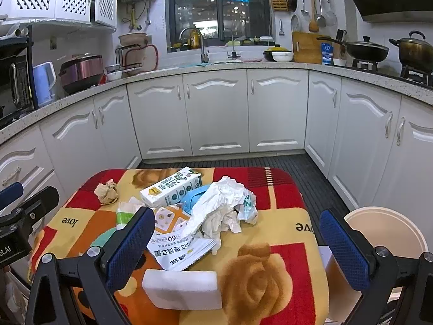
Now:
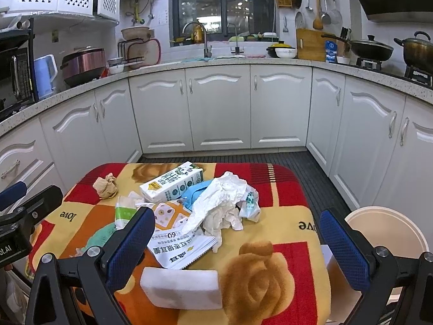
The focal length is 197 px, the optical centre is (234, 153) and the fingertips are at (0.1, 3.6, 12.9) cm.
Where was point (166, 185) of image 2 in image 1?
[166, 190]
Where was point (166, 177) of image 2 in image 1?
[165, 183]
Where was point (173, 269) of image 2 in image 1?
[174, 270]
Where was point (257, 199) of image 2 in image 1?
[254, 202]
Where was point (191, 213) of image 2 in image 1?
[191, 216]
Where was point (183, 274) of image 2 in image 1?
[183, 275]
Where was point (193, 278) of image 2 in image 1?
[192, 279]
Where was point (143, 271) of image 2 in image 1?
[145, 273]
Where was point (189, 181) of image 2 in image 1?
[188, 186]
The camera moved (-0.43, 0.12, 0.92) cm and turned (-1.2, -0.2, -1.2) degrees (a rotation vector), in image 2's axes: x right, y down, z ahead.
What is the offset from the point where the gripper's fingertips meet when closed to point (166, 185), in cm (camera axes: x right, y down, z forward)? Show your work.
Same point in image 1: (166, 190)
Lens distortion: small
Without the rotation = (166, 190) rotated by (1.2, 0.2, 1.2) degrees = (166, 184)
Shift in y = 184 - 185 = -1 px, too small to triangulate
Depth by eye ~ 33.2 cm
Right of the camera ~ -12.1 cm
Down from the camera ~ 5.6 cm
From the fingertips = (right, down, depth) - fingertips = (-12.1, 5.6, 33.2) - (0.1, 3.6, 12.9) = (-12.2, 2.0, 20.3) cm
Between the fingers? no
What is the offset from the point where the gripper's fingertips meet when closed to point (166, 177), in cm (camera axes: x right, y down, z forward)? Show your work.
Same point in image 1: (165, 183)
Lens distortion: small
Without the rotation = (165, 183) rotated by (1.2, 0.2, 1.2) degrees = (165, 177)
Shift in x = 165 - 166 = -1 px, too small to triangulate
Depth by eye ~ 35.1 cm
Right of the camera ~ -12.8 cm
Down from the camera ~ 4.5 cm
From the fingertips = (right, down, depth) - fingertips = (-12.8, 4.5, 35.1) - (0.1, 3.6, 12.9) = (-12.9, 0.9, 22.2) cm
Between the fingers? no
